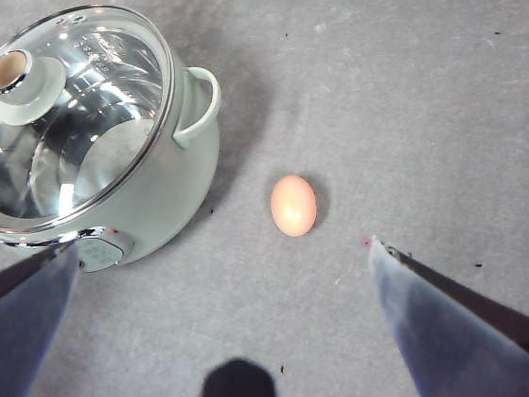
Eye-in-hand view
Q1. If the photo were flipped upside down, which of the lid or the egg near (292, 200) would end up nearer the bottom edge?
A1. the lid

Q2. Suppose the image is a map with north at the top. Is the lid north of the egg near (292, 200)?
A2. yes

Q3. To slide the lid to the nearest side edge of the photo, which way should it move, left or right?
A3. left

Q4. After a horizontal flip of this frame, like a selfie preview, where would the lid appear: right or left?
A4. right

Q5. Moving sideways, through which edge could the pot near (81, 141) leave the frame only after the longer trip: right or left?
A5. right

